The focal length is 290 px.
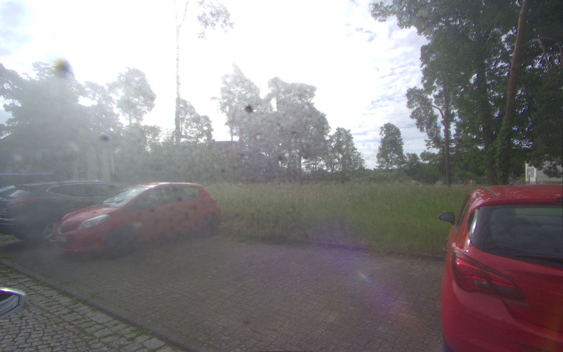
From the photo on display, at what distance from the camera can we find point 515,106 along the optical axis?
18979 mm

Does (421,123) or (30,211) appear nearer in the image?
(30,211)

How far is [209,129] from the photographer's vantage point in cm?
7174

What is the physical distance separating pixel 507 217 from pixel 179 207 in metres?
6.60

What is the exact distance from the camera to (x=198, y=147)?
68878 mm

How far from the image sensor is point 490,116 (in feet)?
79.3

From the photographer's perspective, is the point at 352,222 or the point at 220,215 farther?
the point at 220,215

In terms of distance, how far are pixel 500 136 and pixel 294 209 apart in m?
19.3

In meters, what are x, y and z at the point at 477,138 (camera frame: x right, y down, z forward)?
(17.40, -3.66, 25.61)

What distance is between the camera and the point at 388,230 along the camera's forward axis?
668 cm

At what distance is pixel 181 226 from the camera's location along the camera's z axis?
728 cm

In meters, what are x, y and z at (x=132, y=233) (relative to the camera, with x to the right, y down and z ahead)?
(-3.24, 1.09, 6.24)

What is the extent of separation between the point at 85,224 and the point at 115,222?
1.90 feet

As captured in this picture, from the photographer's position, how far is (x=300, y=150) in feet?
173

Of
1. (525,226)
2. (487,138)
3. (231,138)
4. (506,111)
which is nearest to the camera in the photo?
(525,226)

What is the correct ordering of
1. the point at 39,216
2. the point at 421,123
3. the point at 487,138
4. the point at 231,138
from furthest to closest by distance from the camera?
the point at 231,138, the point at 421,123, the point at 487,138, the point at 39,216

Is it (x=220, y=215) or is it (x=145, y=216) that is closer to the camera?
(x=145, y=216)

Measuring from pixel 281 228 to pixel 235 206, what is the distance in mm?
3270

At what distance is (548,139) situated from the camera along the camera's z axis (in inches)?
620

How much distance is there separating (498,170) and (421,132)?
23.2 meters

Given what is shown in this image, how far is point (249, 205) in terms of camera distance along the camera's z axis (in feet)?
35.2

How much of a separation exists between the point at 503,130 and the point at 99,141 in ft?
271

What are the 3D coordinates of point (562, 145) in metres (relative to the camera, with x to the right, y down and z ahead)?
(15.14, -1.84, 15.52)
